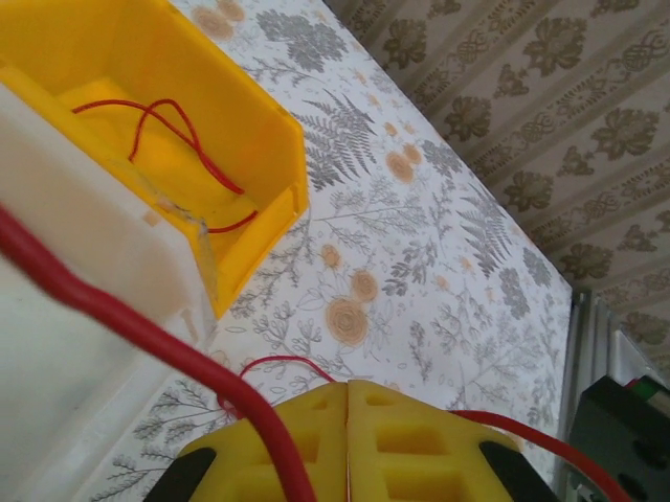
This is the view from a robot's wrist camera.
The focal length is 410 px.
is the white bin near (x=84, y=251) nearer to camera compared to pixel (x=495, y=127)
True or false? true
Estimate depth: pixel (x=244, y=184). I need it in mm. approx. 301 millimeters
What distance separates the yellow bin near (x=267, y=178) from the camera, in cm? approx. 28.9 centimeters
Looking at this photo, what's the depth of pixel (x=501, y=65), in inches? approx. 21.0 inches
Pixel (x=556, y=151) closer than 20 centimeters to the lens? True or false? false
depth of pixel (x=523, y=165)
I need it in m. approx. 0.582 meters
